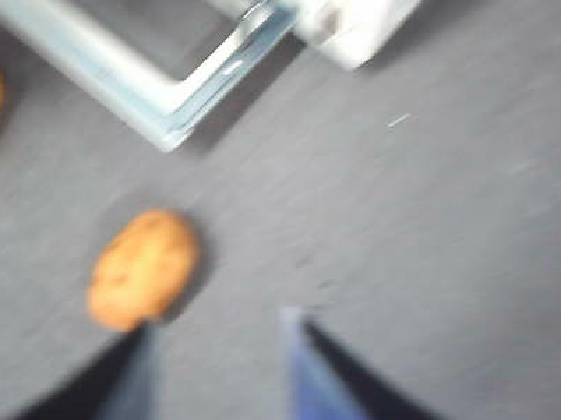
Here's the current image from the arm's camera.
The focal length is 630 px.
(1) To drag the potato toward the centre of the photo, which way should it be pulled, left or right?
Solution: right
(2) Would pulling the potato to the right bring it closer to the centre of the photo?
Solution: yes
